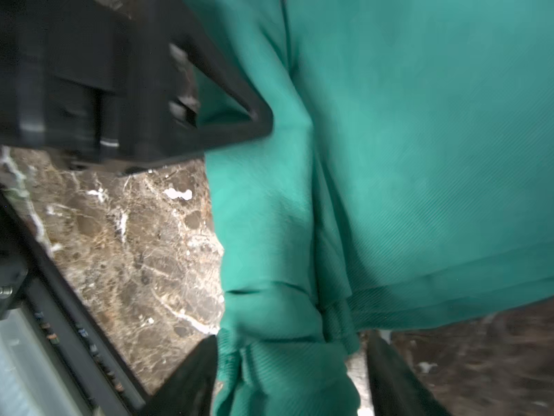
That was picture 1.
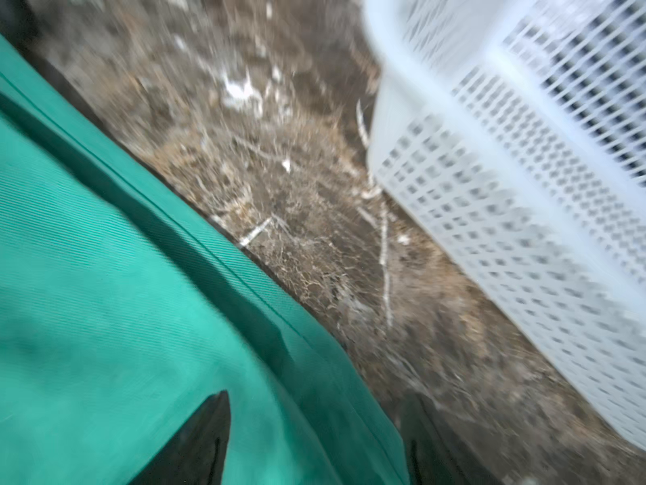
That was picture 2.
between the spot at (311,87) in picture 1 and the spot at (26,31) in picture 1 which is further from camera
spot at (311,87) in picture 1
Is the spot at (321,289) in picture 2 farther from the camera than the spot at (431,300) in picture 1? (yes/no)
yes
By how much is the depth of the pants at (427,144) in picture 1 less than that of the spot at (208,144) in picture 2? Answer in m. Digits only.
0.06
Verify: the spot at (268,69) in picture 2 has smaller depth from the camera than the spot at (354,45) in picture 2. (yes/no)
yes
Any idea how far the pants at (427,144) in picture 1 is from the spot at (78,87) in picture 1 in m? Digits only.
0.16
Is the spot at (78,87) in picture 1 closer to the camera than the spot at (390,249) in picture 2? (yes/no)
yes
